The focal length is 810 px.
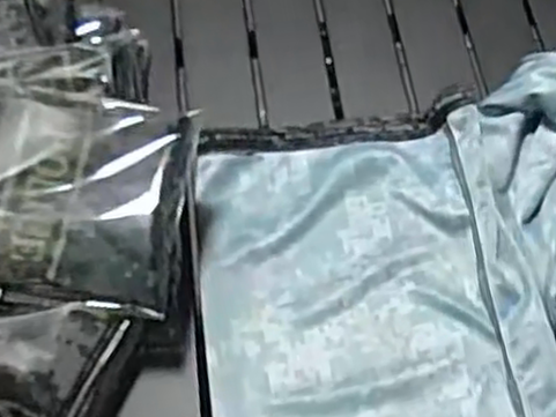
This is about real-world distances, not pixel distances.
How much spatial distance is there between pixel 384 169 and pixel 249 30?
0.19 meters

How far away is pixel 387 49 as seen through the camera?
26.88 inches

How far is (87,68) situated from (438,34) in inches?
10.94

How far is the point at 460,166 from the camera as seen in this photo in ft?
1.89

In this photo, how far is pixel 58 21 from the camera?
25.70 inches

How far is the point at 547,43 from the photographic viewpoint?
0.67m

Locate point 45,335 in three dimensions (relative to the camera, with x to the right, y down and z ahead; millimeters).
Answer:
(-131, 77, 519)

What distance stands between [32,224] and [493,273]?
0.28 meters

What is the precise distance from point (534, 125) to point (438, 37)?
13.8 centimetres

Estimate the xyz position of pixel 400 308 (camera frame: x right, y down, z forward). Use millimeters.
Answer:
(84, 68, 546)

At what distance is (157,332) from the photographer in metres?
0.56

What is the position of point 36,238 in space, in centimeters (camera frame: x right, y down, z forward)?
(-13.6, 2.0, 52.5)

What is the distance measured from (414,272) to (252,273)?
4.36 inches

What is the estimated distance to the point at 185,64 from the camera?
0.70 m

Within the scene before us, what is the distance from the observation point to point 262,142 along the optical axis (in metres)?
0.63

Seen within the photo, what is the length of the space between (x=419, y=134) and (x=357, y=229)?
9.2 centimetres

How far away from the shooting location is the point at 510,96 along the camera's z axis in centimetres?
57.6

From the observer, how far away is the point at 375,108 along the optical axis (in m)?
0.65
